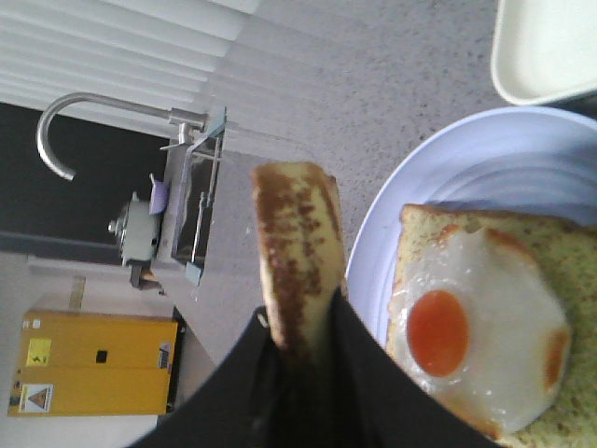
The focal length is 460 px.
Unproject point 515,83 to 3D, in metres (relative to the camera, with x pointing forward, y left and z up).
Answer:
(0.232, -0.110, 0.065)

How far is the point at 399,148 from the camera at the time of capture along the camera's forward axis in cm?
33.2

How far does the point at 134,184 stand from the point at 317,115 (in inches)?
63.68

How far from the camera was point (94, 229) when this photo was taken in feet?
6.222

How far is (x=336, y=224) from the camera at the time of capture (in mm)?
108

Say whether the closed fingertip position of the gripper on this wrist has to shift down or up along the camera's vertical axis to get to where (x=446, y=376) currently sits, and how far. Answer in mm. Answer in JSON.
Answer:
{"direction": "down", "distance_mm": 40}

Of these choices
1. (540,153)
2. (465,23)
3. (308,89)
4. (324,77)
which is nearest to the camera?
(540,153)

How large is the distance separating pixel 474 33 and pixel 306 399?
25.8 cm

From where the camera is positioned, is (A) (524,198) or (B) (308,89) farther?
(B) (308,89)

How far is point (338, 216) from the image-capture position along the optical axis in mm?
113

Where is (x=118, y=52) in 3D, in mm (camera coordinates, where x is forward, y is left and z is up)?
(1165, 447, 404)

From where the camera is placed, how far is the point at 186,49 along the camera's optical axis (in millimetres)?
1090

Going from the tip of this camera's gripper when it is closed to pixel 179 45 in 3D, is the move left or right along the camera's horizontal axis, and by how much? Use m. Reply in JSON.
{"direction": "left", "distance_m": 0.273}

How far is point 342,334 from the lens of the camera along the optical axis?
0.310 ft

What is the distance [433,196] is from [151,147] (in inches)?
73.10

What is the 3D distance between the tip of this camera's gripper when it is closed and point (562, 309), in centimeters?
10.4

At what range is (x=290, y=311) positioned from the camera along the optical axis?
97 millimetres

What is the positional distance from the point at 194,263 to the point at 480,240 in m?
0.872

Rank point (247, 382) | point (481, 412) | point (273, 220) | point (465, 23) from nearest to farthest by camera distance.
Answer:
point (247, 382) → point (273, 220) → point (481, 412) → point (465, 23)

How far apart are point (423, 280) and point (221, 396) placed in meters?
0.175

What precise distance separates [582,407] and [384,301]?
0.149 m

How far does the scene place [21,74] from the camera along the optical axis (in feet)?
4.726

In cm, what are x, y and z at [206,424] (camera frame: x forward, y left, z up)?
(6.6, 1.3, -3.0)

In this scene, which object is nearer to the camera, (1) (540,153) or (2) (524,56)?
(1) (540,153)

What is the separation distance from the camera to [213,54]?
3.591 feet

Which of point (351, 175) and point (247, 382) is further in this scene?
point (351, 175)

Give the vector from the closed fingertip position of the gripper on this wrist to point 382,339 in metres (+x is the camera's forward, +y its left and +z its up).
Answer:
(0.182, -0.054, -0.050)
